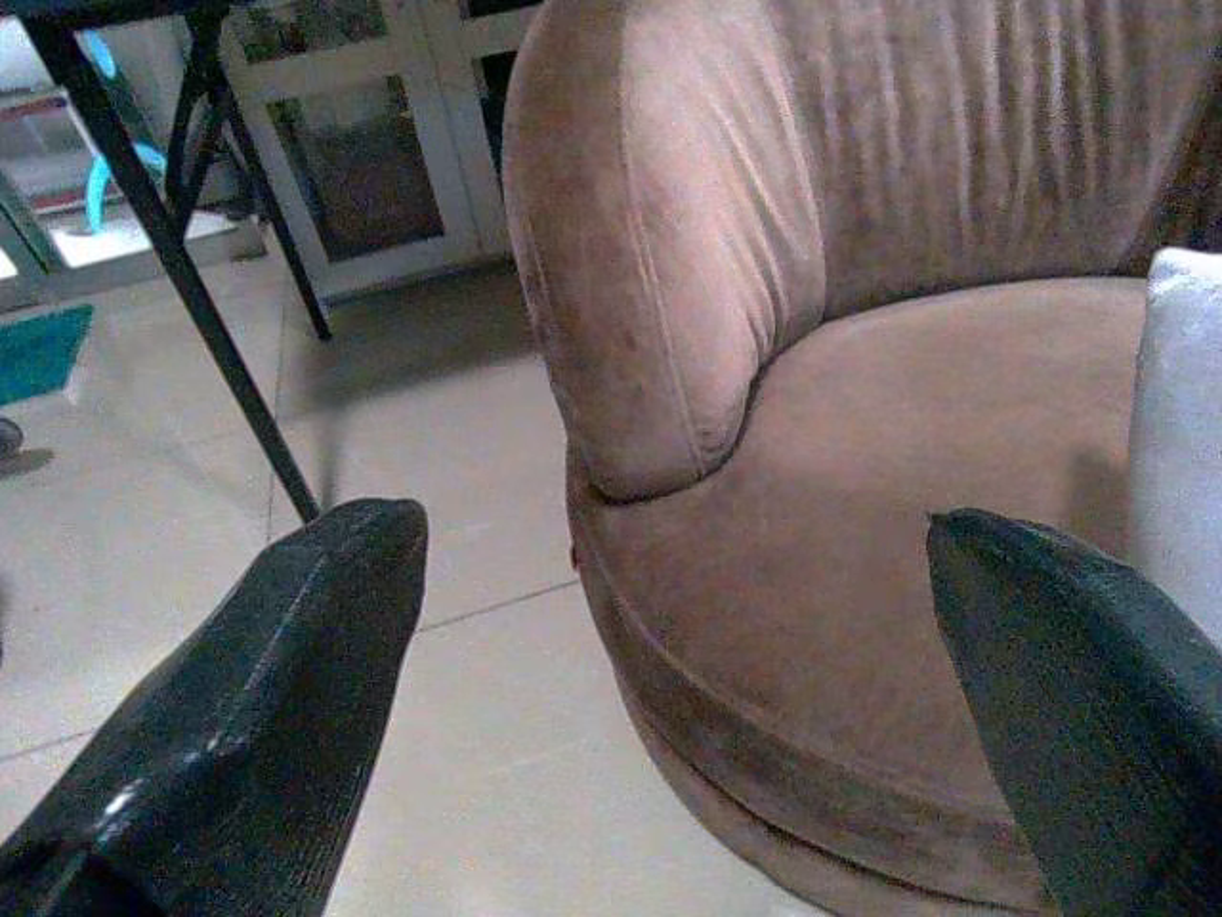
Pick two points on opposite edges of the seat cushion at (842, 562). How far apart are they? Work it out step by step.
Real span ≈ 46.2 cm
Opposite edges: (819, 851), (863, 314)
Span in the image = √((863 − 819)² + (851 − 314)²) = 539 px
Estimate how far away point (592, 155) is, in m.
0.49
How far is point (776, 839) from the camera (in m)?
0.61
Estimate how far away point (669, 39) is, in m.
0.54
